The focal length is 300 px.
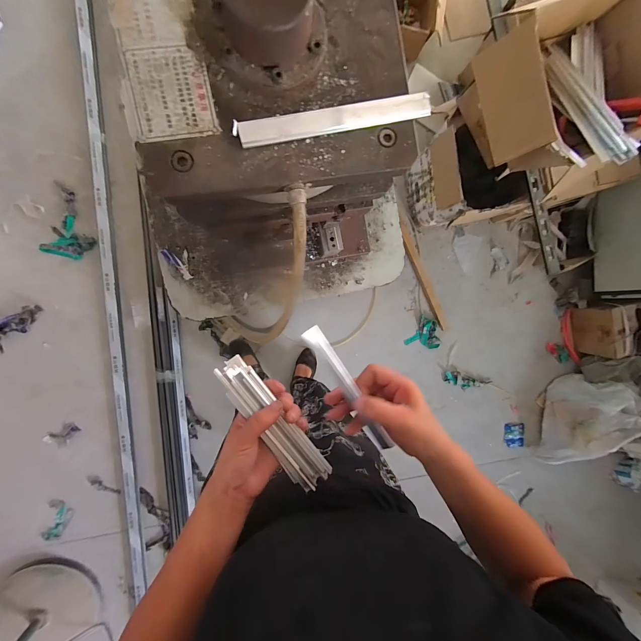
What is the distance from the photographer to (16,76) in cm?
118.4

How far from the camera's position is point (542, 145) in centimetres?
80.3

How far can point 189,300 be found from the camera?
492mm

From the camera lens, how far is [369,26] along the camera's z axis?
0.25 metres

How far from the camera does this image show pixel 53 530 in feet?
4.29

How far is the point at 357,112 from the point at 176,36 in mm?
148

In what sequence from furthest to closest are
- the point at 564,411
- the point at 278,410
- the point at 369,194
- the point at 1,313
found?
the point at 564,411 → the point at 1,313 → the point at 278,410 → the point at 369,194

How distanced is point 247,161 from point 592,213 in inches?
70.71

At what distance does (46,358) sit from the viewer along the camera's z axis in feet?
4.12

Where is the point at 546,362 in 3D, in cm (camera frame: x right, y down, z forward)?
(123.1, 22.6, 161.1)

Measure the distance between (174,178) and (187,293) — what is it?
0.29 m

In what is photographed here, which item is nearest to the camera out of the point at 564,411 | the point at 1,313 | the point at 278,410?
the point at 278,410

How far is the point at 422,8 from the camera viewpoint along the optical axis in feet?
4.30

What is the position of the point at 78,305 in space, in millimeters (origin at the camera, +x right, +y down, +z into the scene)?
(-1020, -62, 1243)

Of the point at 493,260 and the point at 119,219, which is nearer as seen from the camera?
the point at 119,219

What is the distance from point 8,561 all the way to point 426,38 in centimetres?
293.0

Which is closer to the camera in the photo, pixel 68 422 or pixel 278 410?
pixel 278 410

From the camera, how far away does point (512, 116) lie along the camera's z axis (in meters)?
0.82

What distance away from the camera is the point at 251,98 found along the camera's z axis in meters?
0.23

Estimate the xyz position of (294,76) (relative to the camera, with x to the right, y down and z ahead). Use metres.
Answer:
(-0.021, -0.190, 0.230)

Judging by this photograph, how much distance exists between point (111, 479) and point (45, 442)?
0.33m

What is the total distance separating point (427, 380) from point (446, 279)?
20.78 inches

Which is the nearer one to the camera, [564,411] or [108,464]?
[108,464]
